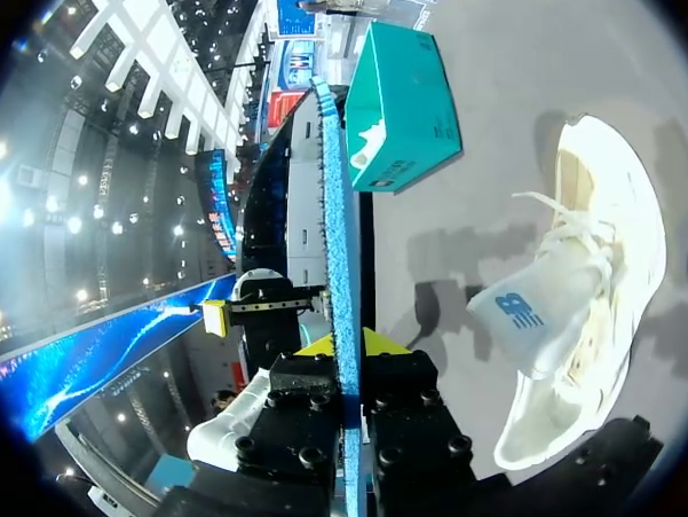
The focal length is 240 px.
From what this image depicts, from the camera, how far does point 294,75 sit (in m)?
5.543

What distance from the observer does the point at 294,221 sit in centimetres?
258.3

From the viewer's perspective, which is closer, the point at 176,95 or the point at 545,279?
the point at 545,279

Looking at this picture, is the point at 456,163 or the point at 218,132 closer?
the point at 456,163

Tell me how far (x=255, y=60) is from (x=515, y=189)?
361.53 inches

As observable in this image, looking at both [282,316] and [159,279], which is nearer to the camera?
[282,316]

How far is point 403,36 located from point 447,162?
0.923ft

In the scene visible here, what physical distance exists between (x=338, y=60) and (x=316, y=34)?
6.295 ft

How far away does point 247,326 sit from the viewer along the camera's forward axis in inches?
10.08

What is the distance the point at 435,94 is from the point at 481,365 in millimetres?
462

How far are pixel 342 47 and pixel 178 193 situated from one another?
5.671 metres

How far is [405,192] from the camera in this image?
0.613 m

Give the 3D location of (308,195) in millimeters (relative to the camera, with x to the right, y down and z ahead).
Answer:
(-389, -680, 2557)

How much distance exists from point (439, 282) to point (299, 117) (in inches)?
108.58

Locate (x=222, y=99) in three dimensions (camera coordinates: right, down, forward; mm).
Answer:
(-4000, -5025, 5871)

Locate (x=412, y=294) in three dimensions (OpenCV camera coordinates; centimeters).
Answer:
(17.6, 9.3, 60.6)

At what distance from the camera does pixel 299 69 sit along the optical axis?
5.495 metres

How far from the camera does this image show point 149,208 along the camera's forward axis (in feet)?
14.863

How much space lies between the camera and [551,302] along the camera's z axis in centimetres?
8.8

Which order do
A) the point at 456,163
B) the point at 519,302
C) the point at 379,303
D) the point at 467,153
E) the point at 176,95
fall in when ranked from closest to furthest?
the point at 519,302, the point at 467,153, the point at 456,163, the point at 379,303, the point at 176,95

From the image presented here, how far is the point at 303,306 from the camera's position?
0.898 feet

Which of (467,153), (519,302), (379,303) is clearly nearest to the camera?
(519,302)

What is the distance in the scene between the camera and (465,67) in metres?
0.272
